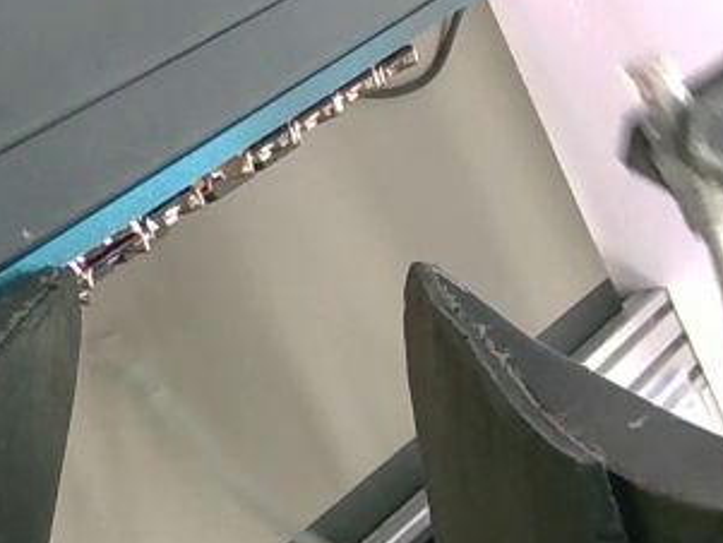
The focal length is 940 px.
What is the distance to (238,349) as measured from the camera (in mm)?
548

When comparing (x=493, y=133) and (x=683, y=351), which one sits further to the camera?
(x=683, y=351)

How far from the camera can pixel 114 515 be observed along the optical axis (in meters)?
0.48

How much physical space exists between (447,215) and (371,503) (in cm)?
20.7

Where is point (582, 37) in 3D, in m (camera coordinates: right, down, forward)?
(0.179, -0.192, 0.781)

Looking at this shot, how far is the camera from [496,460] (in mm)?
100

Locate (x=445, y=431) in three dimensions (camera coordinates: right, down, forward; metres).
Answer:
(0.010, 0.020, 0.123)

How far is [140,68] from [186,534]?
39.6cm

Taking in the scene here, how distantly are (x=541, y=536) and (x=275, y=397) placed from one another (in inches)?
19.01

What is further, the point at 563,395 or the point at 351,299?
the point at 351,299

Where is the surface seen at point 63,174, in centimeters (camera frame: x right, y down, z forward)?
(-4.9, -1.6, 14.8)

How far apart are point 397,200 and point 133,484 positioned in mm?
266

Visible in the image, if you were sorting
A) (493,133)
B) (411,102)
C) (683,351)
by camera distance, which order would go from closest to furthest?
(411,102) → (493,133) → (683,351)

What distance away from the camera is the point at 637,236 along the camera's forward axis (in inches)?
32.35

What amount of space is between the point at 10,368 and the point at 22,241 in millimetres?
44

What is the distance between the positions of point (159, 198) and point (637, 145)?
0.12 metres

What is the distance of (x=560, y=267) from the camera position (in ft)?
2.48

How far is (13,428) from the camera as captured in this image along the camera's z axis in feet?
0.35

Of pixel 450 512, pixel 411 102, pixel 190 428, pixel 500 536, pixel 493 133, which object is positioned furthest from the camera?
pixel 493 133

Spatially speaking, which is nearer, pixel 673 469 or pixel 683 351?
pixel 673 469

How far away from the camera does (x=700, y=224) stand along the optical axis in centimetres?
23.8

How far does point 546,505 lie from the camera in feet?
0.28

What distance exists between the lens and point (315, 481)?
574 millimetres
